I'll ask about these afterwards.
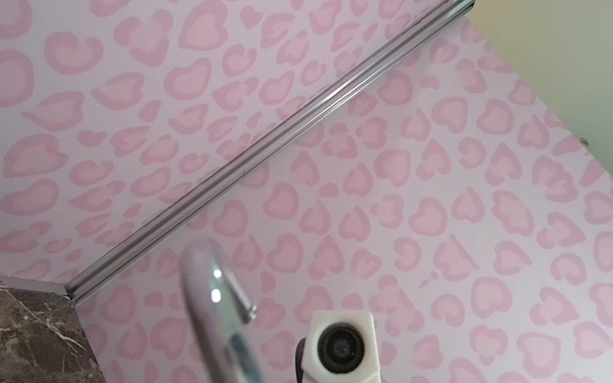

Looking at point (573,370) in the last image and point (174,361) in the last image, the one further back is point (174,361) in the last image.
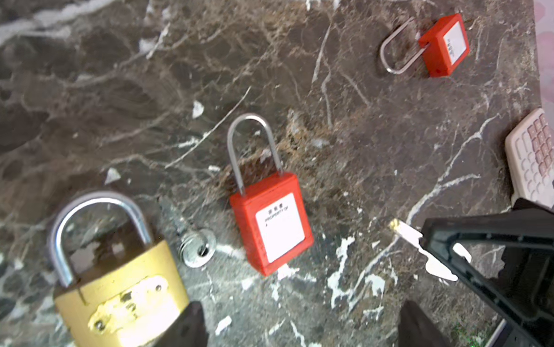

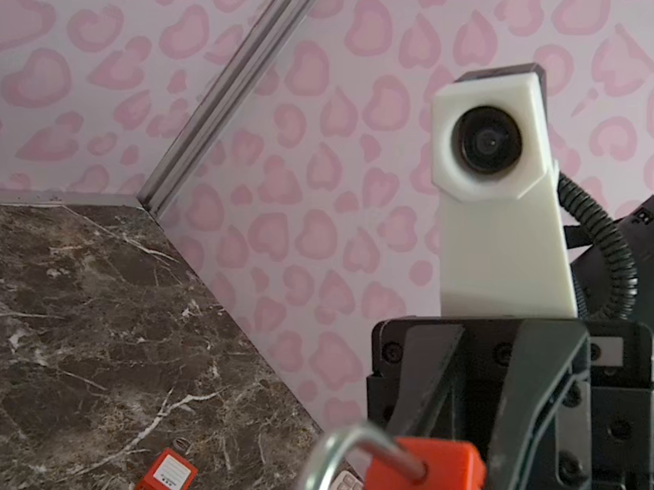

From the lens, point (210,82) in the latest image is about 82 cm away.
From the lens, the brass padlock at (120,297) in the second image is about 15 cm away.
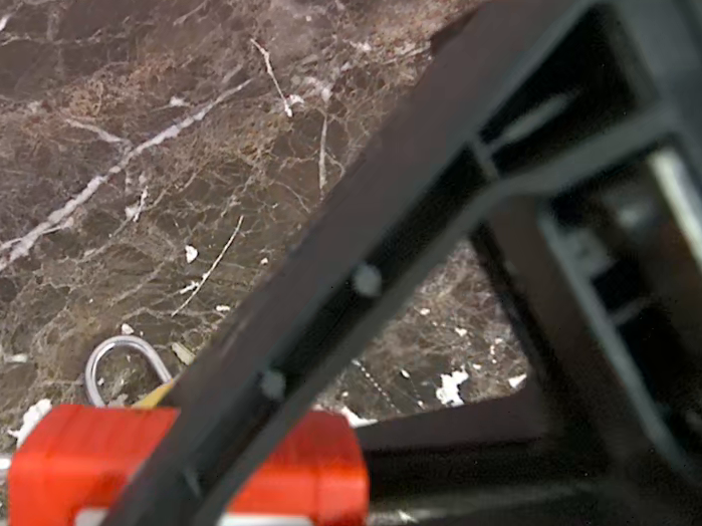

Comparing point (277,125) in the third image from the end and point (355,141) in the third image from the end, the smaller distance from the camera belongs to point (277,125) in the third image from the end.
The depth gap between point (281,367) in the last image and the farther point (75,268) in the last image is 26 cm.
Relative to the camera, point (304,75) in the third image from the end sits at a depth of 21 cm.
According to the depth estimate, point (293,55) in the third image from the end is 21 cm from the camera.
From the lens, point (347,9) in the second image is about 23 cm away.
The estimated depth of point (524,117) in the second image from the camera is 41 cm.
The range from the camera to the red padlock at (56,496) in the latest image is 8 cm.
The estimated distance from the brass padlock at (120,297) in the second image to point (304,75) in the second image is 16 cm.
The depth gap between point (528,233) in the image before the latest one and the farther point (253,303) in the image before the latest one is 71 cm.
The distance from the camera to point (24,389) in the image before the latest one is 51 cm.
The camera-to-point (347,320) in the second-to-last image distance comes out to 81 cm.
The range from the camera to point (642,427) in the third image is 15 cm.
